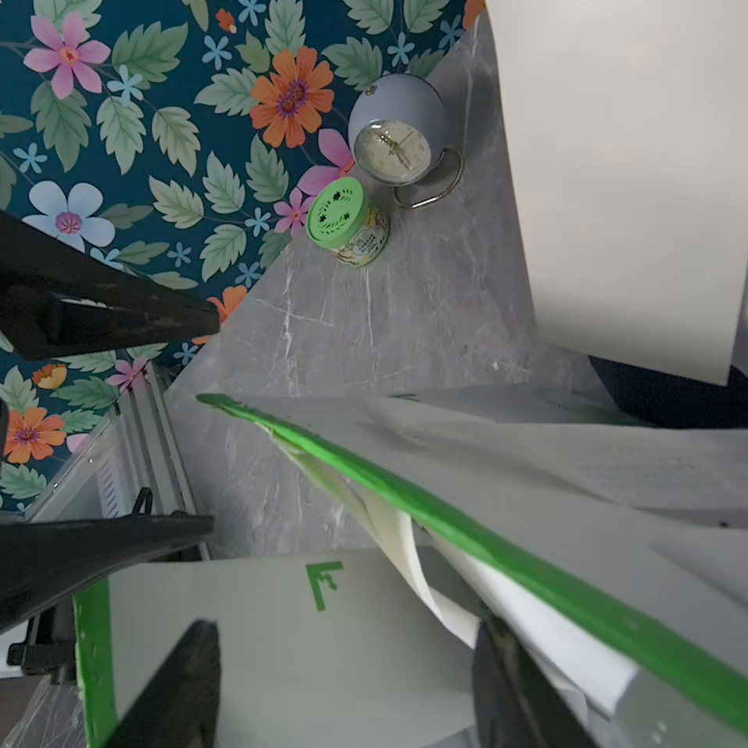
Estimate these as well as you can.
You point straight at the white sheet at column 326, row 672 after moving 3 mm left and 91 mm down.
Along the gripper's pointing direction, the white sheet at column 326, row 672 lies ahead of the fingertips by 56 mm.
